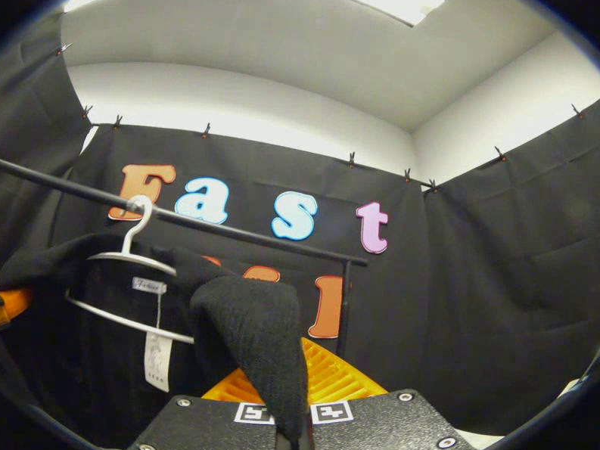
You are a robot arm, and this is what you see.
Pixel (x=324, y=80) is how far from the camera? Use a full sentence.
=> In camera coordinates, pixel (x=324, y=80) has a depth of 215 centimeters.
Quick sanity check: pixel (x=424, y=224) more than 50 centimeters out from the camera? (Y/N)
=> Y.
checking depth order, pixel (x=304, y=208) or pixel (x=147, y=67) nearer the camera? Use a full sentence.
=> Looking at pixel (x=304, y=208) and pixel (x=147, y=67), the camera sits closer to pixel (x=304, y=208).
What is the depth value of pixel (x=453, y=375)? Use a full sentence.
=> Relative to the camera, pixel (x=453, y=375) sits at a depth of 74 centimeters.
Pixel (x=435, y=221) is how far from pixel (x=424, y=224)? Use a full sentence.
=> The distance separating pixel (x=424, y=224) and pixel (x=435, y=221) is roughly 9 centimeters.
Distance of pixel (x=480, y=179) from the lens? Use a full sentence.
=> Pixel (x=480, y=179) lies at roughly 112 centimeters from the camera.
